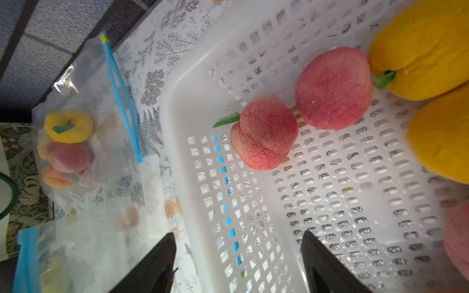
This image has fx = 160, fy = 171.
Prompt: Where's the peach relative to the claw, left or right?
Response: right

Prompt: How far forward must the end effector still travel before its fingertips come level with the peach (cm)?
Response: 7.0

